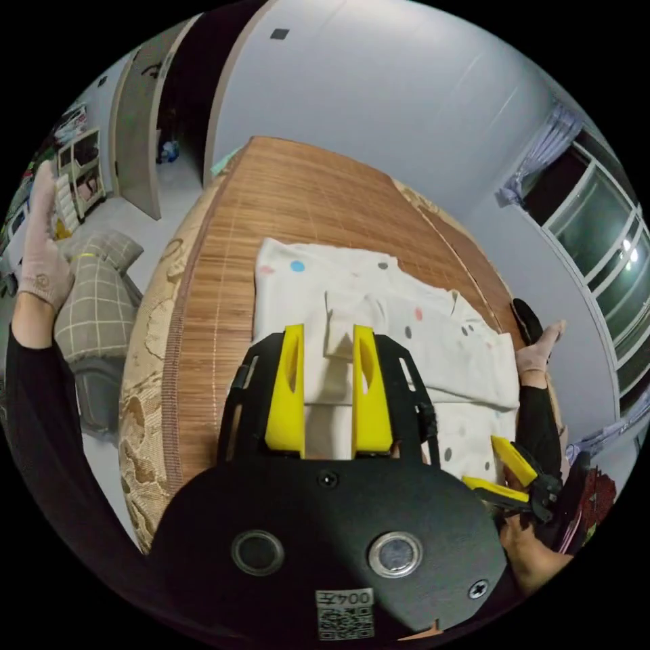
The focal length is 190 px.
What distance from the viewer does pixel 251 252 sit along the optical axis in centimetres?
31.2

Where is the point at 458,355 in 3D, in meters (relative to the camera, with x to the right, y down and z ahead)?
(0.313, 0.057, 0.394)

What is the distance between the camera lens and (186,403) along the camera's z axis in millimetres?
173

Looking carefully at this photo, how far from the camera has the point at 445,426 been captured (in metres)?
0.292

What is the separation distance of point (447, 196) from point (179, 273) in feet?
10.394

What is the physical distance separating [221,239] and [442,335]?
509 millimetres

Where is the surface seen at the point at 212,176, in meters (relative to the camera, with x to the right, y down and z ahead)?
(-1.256, -1.689, 1.443)

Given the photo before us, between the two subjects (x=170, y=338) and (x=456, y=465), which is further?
(x=456, y=465)

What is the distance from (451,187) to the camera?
1.865m

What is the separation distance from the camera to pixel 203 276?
0.253 metres

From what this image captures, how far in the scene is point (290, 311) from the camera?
0.256 m

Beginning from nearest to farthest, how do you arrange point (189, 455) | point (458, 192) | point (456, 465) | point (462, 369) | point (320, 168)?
1. point (189, 455)
2. point (456, 465)
3. point (462, 369)
4. point (320, 168)
5. point (458, 192)

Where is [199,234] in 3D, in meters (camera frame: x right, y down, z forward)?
(-0.243, -0.183, 0.288)

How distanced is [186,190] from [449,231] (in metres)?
2.590

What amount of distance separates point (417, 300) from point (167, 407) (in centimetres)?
51.0

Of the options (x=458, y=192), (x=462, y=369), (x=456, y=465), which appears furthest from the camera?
(x=458, y=192)

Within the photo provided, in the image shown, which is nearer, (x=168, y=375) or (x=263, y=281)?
(x=168, y=375)

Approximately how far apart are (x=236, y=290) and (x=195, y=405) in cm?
17.1

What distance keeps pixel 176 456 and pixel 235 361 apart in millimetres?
136

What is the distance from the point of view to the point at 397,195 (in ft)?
3.261

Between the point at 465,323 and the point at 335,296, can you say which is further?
the point at 465,323

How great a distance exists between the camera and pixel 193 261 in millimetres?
258

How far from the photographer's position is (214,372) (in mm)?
203
